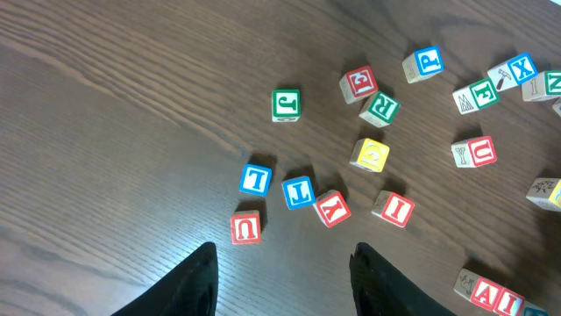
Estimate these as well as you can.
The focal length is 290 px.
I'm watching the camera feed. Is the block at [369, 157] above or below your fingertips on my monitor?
above
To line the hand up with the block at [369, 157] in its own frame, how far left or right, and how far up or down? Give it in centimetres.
right: 9.6 centimeters, down: 6.5 centimeters
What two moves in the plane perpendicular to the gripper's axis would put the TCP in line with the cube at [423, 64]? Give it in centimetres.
right: 16.1 centimeters, up: 2.6 centimeters
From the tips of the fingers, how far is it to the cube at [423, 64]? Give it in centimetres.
~31.3 centimeters
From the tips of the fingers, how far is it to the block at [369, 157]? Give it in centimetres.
~24.3 centimeters
